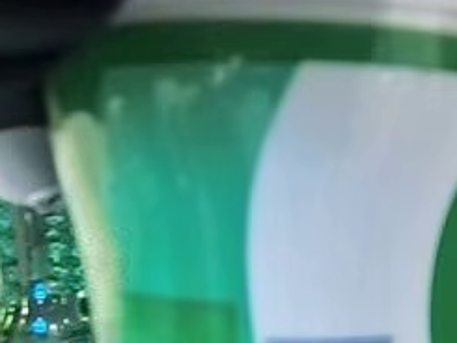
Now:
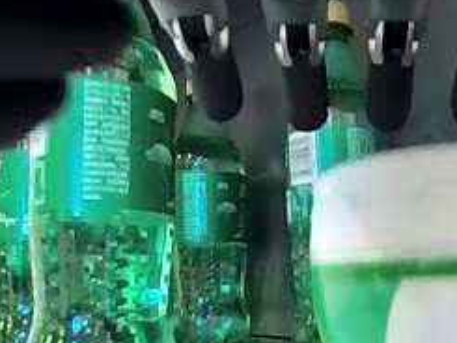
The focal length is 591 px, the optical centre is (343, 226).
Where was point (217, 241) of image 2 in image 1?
hidden
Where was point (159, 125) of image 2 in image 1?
hidden
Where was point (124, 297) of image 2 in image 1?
hidden
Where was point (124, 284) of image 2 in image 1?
hidden
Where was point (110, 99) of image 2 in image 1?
hidden
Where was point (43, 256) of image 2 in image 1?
out of view
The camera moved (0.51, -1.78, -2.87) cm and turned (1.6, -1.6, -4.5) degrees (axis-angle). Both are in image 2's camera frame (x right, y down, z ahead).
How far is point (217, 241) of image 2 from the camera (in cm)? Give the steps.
Match in image 1: hidden, so can't triangulate
Depth ~ 41.9 cm
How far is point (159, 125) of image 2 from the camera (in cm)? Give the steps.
Match in image 1: hidden, so can't triangulate
Depth ~ 26.2 cm
